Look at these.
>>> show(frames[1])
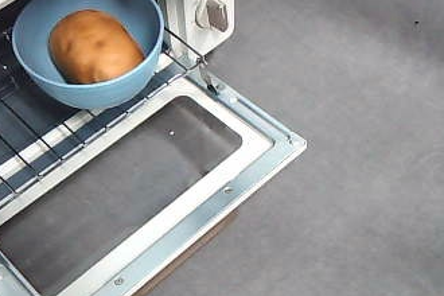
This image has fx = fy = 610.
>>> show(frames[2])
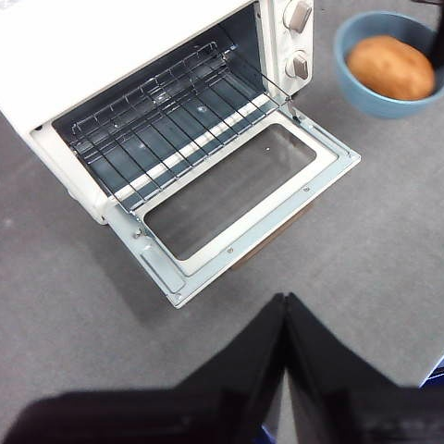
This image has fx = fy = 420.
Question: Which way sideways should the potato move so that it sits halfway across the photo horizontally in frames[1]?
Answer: Right

